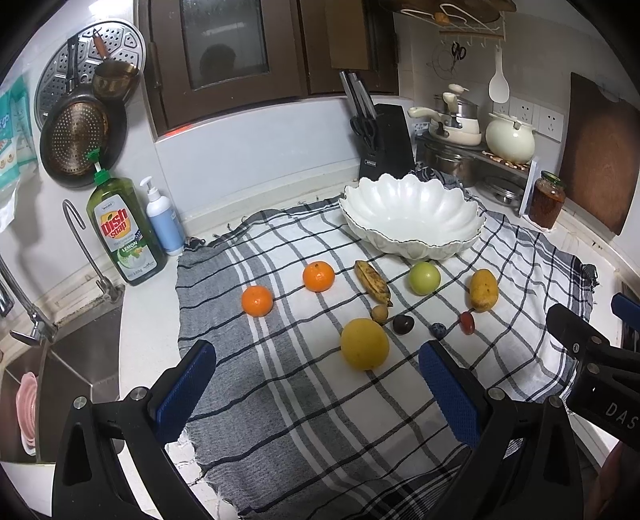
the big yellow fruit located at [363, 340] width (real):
5.3 cm
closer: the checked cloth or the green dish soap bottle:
The checked cloth
